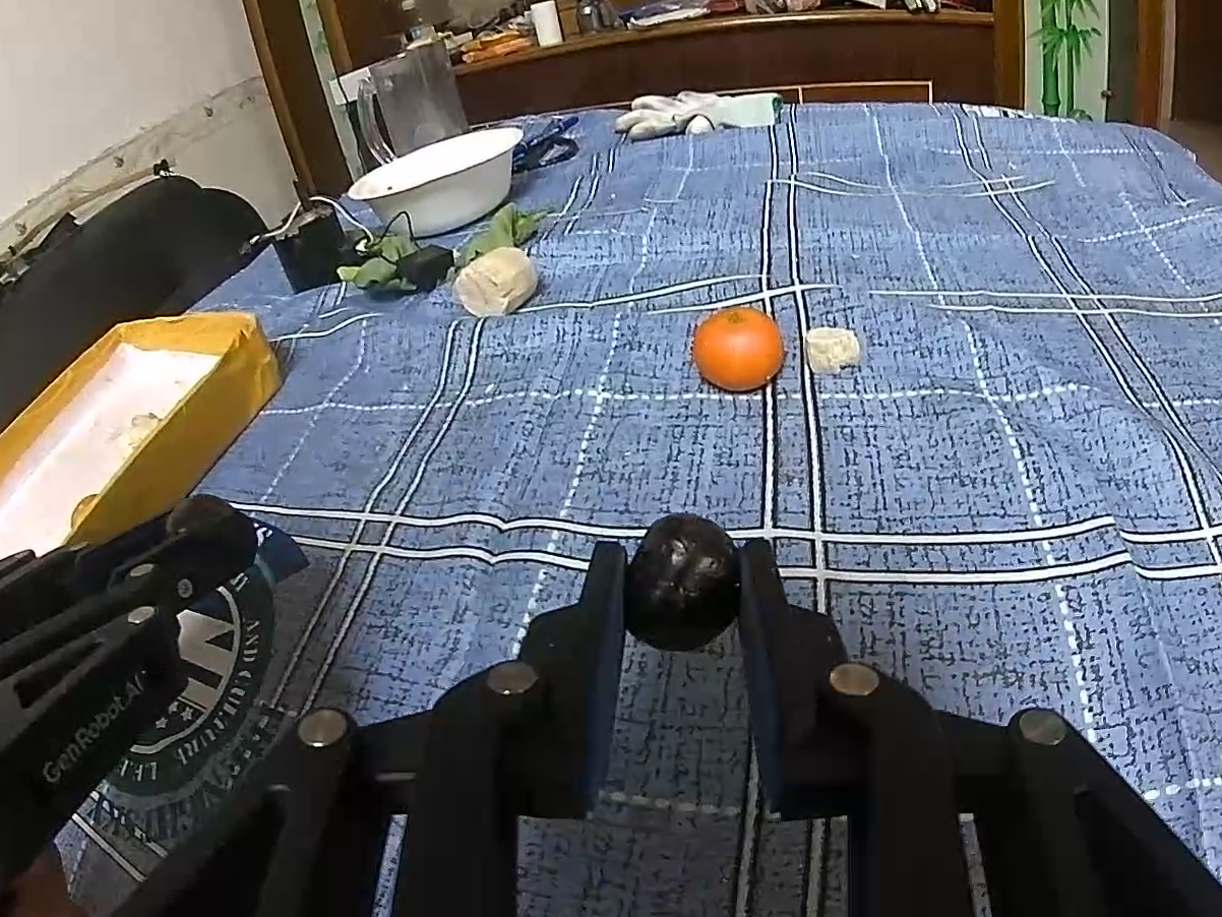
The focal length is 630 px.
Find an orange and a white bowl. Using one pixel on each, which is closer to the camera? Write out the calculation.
Orange: at (737, 351), depth ≈ 23.6 cm
White bowl: at (455, 181), depth ≈ 41.9 cm
Comparison: 23.6 < 41.9
Closer to the camera: orange
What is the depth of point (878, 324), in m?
0.27
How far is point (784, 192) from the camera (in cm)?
40.2
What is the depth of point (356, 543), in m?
0.21
